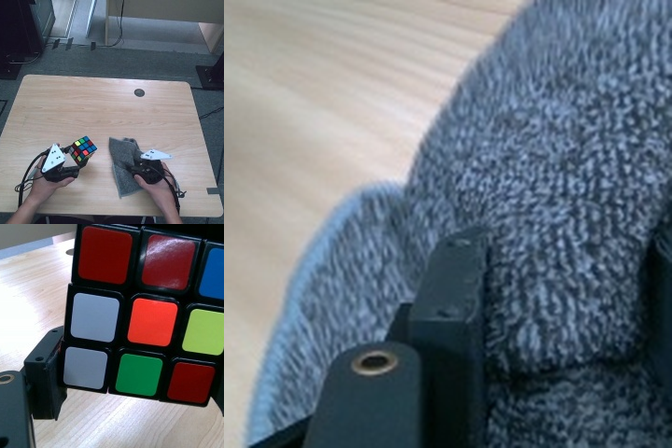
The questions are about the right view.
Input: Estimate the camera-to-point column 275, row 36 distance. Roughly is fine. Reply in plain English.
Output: Roughly 24 cm.
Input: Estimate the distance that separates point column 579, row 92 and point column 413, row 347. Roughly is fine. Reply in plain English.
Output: It comes to 7 cm.
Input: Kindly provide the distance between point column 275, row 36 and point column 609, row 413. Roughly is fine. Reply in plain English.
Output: Estimated: 21 cm.
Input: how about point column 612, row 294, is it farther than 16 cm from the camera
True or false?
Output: False.
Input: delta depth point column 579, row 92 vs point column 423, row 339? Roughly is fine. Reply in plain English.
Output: Point column 579, row 92 sits 4 cm further back.
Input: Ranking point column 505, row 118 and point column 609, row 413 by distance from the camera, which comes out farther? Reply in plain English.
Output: Point column 505, row 118.
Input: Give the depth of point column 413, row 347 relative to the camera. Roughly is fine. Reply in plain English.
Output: About 7 cm from the camera.
